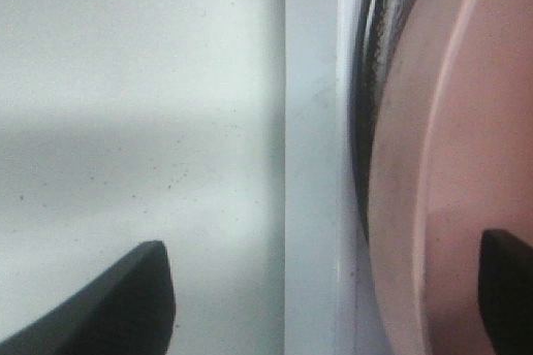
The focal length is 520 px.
Right now, the pink plate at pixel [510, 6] is 9.9 centimetres from the gripper tips.
